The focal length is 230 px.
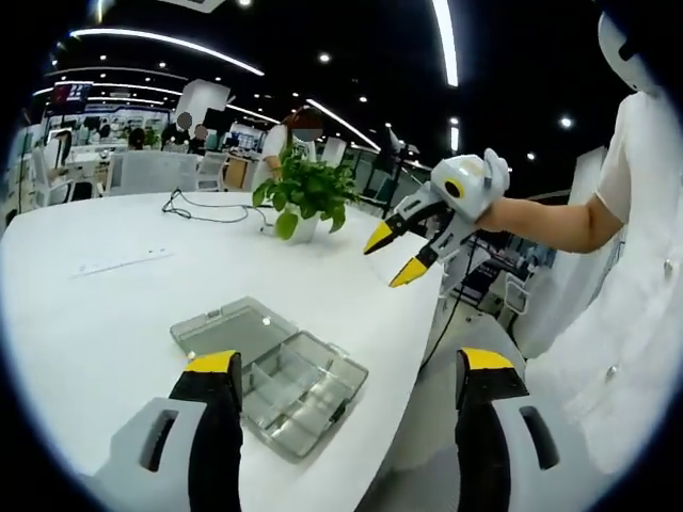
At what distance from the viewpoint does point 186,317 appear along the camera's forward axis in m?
0.288

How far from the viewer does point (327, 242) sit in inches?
33.72

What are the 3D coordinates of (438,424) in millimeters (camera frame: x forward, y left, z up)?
(221, -124, -228)

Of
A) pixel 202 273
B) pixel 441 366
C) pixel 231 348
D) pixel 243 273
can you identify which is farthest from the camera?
pixel 243 273

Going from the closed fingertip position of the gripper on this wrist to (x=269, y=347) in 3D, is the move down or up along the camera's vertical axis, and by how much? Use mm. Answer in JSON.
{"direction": "down", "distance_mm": 70}

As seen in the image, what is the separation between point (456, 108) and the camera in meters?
3.003

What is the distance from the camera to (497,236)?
2803 millimetres

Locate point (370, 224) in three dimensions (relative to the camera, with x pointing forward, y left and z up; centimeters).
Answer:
(152.8, -16.8, 20.9)

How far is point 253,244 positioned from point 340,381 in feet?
1.564

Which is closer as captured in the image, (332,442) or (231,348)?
(332,442)

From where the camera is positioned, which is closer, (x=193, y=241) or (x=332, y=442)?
(x=332, y=442)

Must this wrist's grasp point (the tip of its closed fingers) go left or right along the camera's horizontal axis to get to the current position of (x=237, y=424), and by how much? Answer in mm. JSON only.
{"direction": "left", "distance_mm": 48}

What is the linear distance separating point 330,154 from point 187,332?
562.8cm

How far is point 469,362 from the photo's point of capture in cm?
8.9

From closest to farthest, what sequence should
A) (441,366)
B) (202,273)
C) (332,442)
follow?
1. (332,442)
2. (441,366)
3. (202,273)

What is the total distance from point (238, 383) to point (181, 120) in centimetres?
419.2

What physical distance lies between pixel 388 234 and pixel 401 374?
9.76 inches

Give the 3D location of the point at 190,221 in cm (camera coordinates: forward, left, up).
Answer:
(61.4, 52.0, 11.2)

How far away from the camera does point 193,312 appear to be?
0.306 m

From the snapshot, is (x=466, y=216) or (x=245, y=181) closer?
(x=466, y=216)

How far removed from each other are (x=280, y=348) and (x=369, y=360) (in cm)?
16.5

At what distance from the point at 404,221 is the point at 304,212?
1.544ft

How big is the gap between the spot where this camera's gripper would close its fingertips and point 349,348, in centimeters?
27.9

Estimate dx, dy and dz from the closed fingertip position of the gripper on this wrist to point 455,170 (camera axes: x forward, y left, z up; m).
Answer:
(0.090, -0.111, 0.148)

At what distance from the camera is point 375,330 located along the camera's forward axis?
1.463ft

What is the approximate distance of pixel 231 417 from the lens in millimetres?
63

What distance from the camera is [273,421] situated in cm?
20.0
